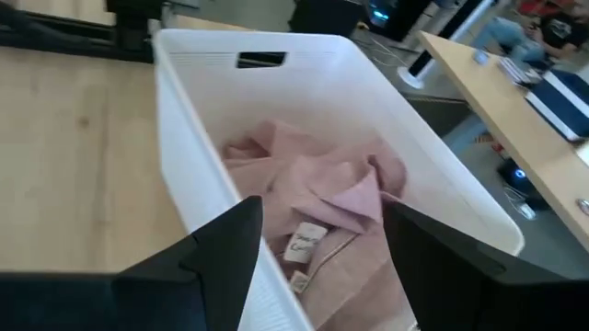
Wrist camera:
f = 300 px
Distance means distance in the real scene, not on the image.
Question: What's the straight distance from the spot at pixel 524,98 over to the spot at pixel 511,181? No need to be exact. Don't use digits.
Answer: one thousand three hundred sixty-six millimetres

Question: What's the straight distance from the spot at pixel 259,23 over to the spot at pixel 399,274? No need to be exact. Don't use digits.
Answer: two thousand four hundred fifty-two millimetres

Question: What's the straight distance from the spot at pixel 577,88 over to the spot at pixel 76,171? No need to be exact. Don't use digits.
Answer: one thousand five hundred seventy millimetres

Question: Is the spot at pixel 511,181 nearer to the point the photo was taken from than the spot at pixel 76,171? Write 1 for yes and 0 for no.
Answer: 0

